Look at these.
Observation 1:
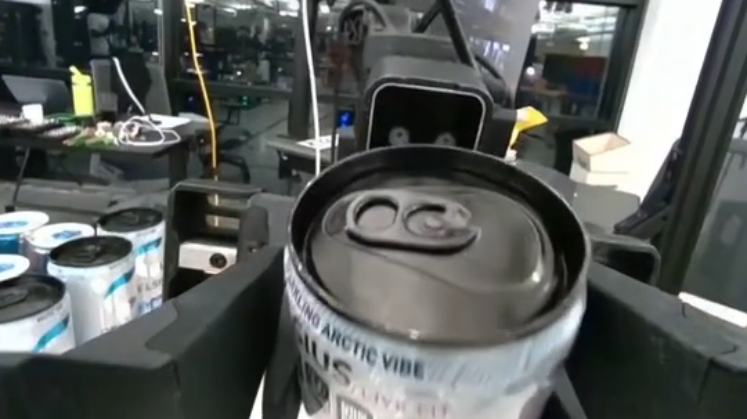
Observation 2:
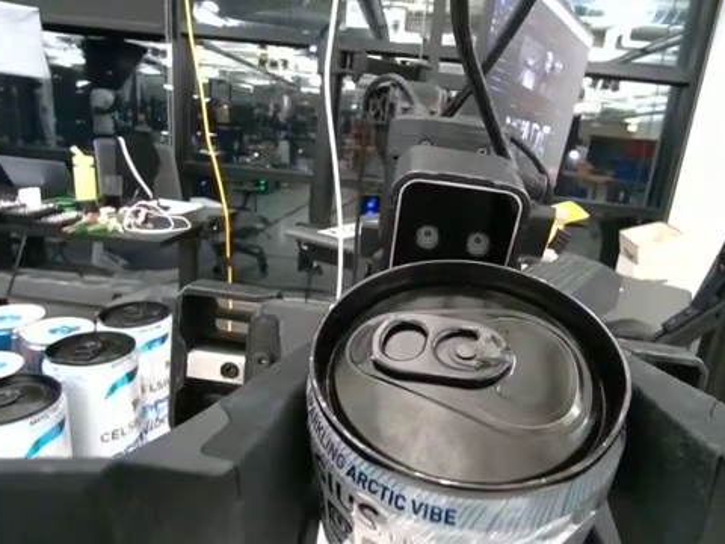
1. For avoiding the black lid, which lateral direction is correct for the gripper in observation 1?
right
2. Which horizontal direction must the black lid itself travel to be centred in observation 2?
right
